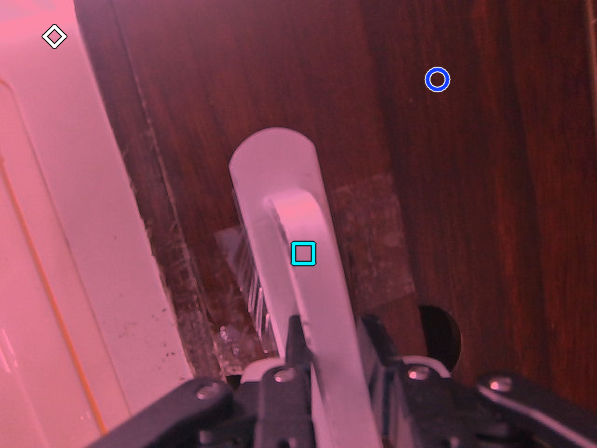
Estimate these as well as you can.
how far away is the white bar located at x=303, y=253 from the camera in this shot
13.8 centimetres

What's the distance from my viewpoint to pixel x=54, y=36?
15.3 centimetres

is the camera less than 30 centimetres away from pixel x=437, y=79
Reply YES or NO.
YES

